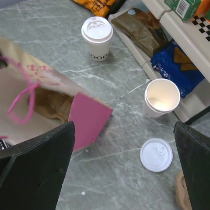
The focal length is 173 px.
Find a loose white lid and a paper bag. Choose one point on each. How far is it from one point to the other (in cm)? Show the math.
Loose white lid: pixel (156, 154), depth ≈ 49.2 cm
Paper bag: pixel (53, 98), depth ≈ 50.8 cm
Offset across the image ≈ 34.3 cm
Depth offset = 50.8 - 49.2 = 1.6 cm
Total distance = √(offset across the image² + depth offset²) = √(34.3² + 1.6²) = 34.3 cm
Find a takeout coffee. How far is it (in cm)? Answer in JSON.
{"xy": [97, 36], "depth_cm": 47.3}
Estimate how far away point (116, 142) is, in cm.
49.7
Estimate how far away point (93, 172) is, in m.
0.462
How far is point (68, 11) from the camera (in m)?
0.637
